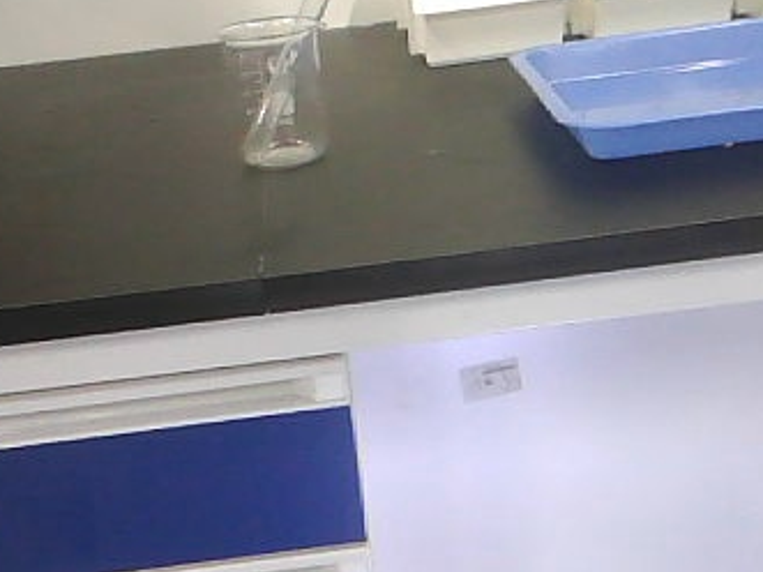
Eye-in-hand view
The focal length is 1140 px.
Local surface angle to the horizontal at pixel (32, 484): 88 deg
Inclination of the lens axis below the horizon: 24 deg
